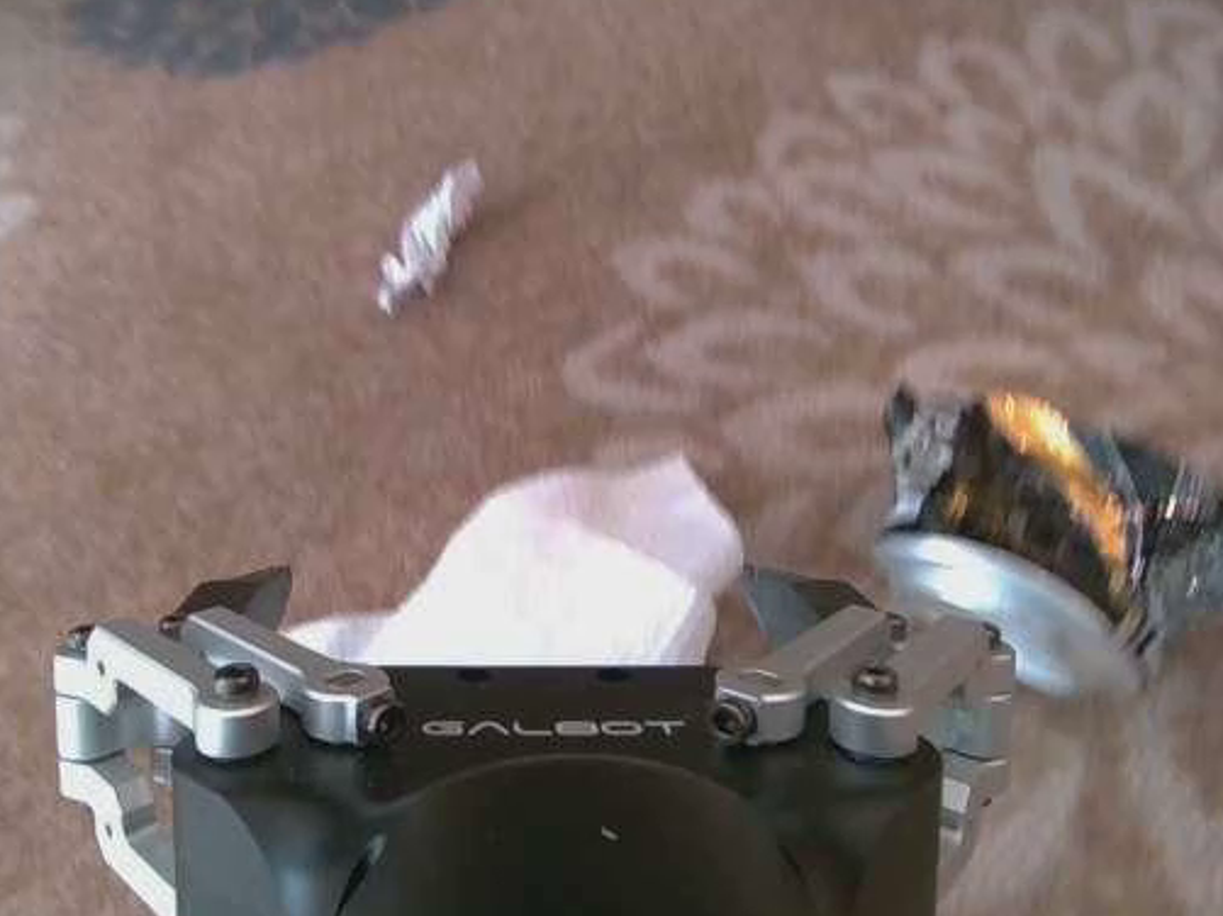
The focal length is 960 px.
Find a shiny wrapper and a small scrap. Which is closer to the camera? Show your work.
Shiny wrapper: at (1063, 517), depth ≈ 25.5 cm
Small scrap: at (427, 237), depth ≈ 40.9 cm
Compare the depths: 25.5 < 40.9
Answer: shiny wrapper
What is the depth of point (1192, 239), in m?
0.334
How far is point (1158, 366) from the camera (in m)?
0.307
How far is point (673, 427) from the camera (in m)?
0.338
